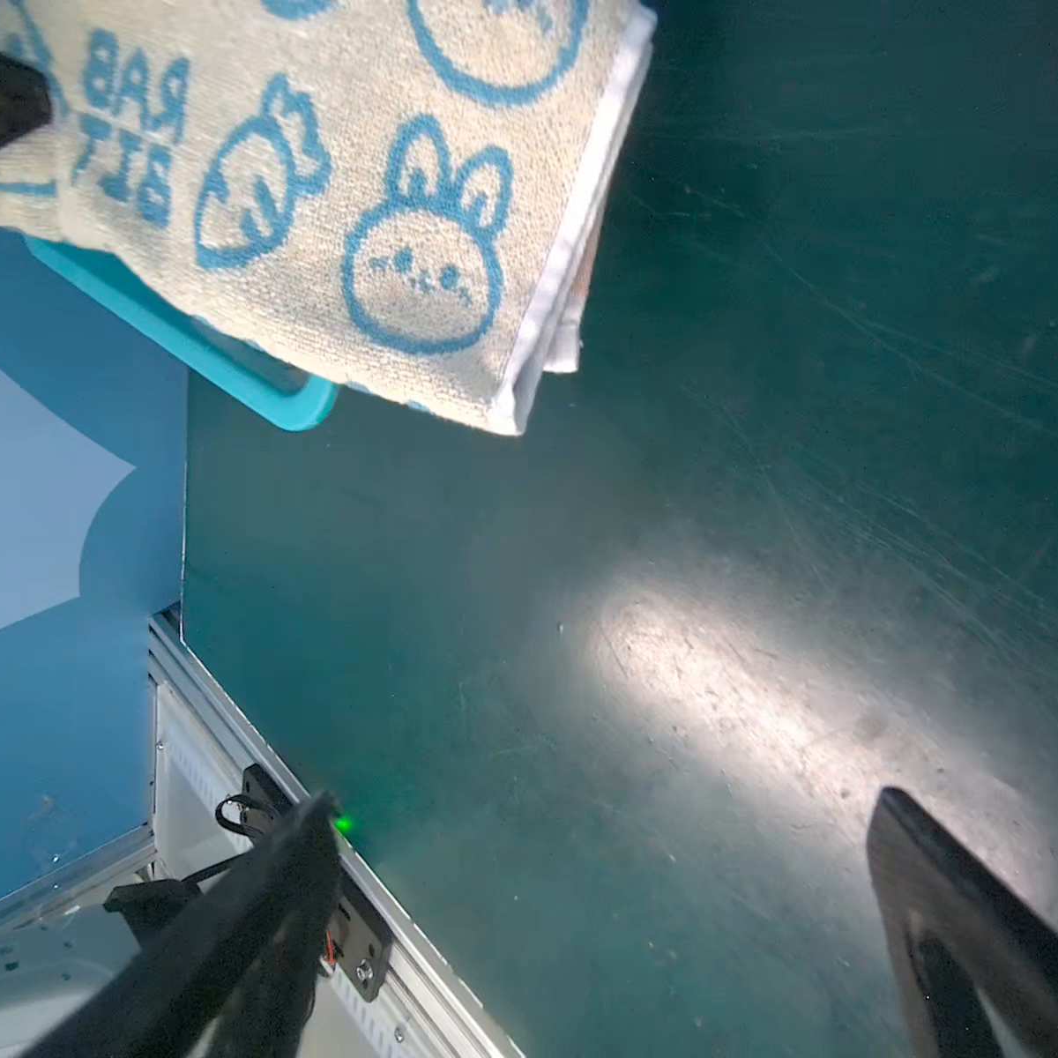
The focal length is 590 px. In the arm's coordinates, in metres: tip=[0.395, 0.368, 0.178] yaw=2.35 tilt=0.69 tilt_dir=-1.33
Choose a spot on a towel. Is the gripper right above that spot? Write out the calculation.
Towel: pixel (340, 170)
Where the gripper would land: (827, 590)
Offset right in the picture ≈ -0.130 m
Offset up in the picture ≈ 0.134 m
Picture right, in the arm's axes = (cos(yaw), sin(yaw)) = (cos(2.35), sin(2.35)) = (-0.703, 0.711)
Picture up, in the arm's axes = (-sin(yaw), cos(yaw)) = (-0.711, -0.703)
Move = offset right × picture right + offset up × picture up = -0.130 × (-0.703, 0.711) + 0.134 × (-0.711, -0.703) = (-0.004, -0.187) m
Target = tip + move = (0.395, 0.368) + (-0.004, -0.187) = (0.391, 0.181) m
Distance to move = √((-0.004)² + (-0.187)²) = 0.187 m
Lined up (within 0.02 m)? 0.187 ≥ 0.02, so no
